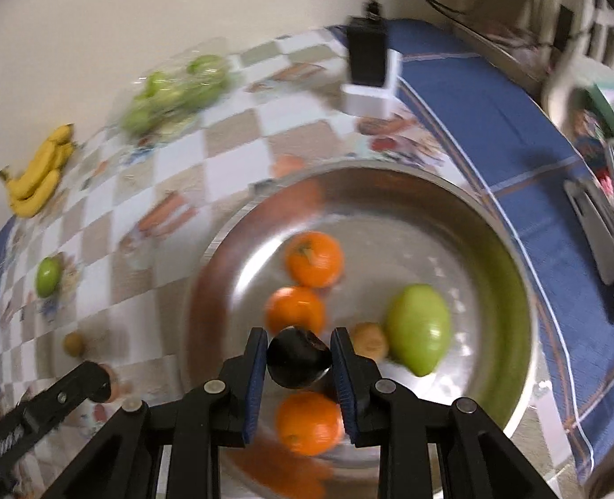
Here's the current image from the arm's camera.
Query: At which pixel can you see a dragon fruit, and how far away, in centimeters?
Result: I can't spot any dragon fruit.
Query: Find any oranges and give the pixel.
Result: (313, 259)
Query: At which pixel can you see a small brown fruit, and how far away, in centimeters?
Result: (369, 341), 15 cm
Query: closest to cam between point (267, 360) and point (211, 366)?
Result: Going with point (267, 360).
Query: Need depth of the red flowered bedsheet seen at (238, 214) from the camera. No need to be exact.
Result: This image doesn't seem to have a red flowered bedsheet in it.
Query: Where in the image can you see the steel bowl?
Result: (515, 280)
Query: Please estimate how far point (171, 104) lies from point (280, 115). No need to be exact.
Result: approx 15 cm
